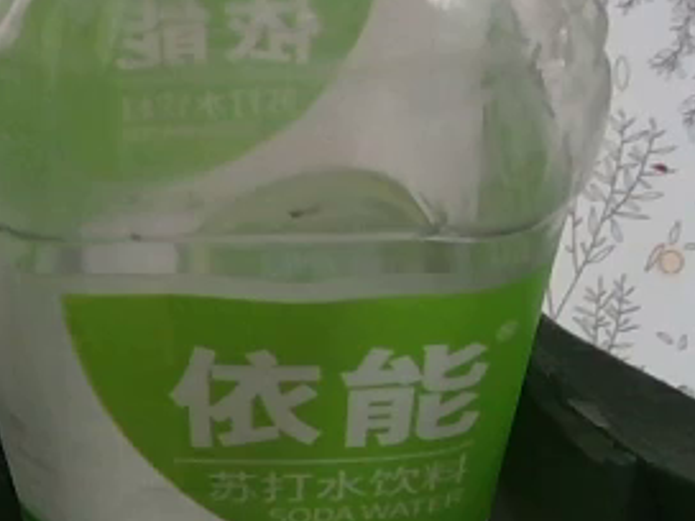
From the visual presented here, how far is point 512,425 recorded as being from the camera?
0.100 meters

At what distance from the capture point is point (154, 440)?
87 mm

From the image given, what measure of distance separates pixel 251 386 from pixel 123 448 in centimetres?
1.5

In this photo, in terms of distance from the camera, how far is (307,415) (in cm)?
8.5

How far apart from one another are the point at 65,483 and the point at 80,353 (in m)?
0.019

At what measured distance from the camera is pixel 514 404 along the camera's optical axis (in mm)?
97

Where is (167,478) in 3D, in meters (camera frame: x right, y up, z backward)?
(-0.016, -0.019, -0.090)

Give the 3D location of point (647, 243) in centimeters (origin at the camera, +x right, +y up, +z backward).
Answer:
(9.8, 0.6, -34.3)

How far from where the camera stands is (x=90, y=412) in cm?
8.6

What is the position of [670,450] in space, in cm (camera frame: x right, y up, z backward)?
(2.4, -1.4, -8.1)

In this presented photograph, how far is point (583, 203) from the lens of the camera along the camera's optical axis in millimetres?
347

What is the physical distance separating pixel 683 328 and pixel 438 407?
0.274 metres

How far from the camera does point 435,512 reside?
0.098m

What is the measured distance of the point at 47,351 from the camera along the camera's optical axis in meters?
0.082

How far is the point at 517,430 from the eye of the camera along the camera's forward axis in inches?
3.91

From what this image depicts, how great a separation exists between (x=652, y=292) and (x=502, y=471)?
0.253 m

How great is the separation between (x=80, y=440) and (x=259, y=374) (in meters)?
0.019
